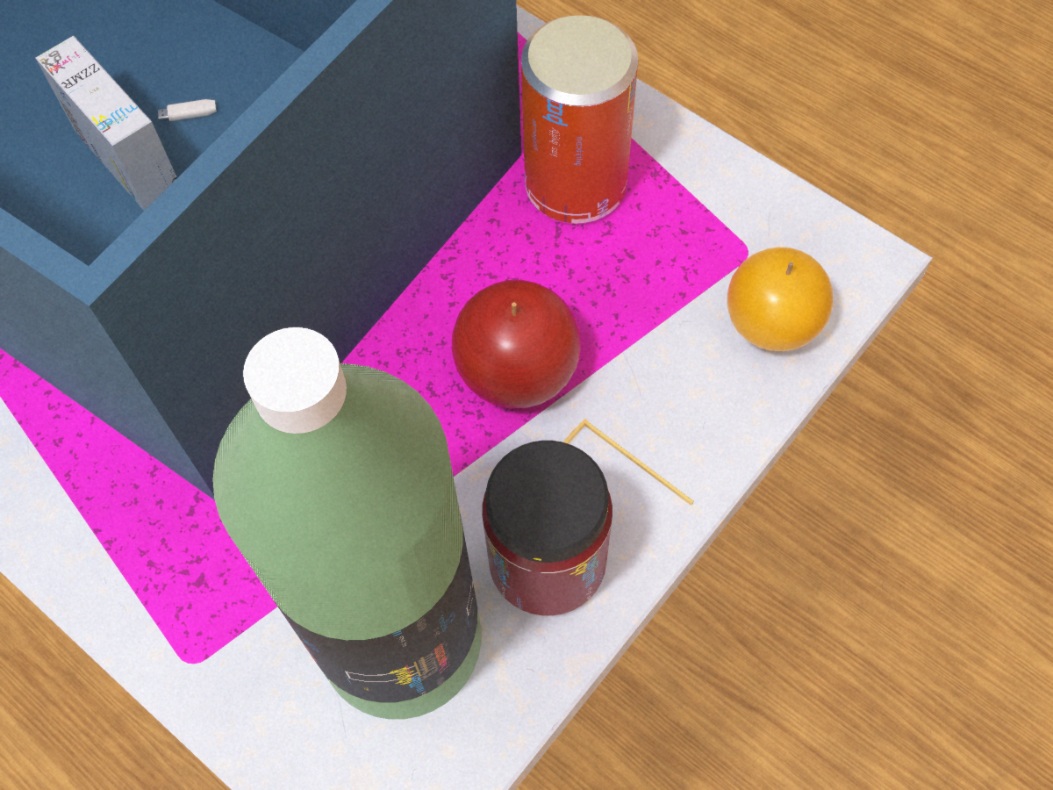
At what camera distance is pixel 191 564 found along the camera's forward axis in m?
0.681

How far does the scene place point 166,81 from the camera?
2.737 ft

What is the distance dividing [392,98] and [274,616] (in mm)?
285

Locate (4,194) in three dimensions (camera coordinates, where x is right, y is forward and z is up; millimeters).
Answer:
(-340, 794, 131)

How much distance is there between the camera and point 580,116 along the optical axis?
68.0cm

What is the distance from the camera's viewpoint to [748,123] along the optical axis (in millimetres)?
1881

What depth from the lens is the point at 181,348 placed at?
57.7 cm

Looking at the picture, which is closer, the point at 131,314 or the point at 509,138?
the point at 131,314

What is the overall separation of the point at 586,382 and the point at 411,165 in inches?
6.45

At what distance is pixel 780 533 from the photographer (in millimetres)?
1581

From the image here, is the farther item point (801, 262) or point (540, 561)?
point (801, 262)

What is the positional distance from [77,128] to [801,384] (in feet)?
1.615

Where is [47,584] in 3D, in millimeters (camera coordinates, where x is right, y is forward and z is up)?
(-266, 678, -105)

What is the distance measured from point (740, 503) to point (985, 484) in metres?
1.021

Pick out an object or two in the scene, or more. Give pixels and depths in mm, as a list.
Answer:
- box (108, 121): 727 mm
- hex key (628, 456): 703 mm

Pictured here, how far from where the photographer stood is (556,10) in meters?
1.992

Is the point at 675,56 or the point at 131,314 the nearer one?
the point at 131,314

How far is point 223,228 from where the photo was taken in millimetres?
553
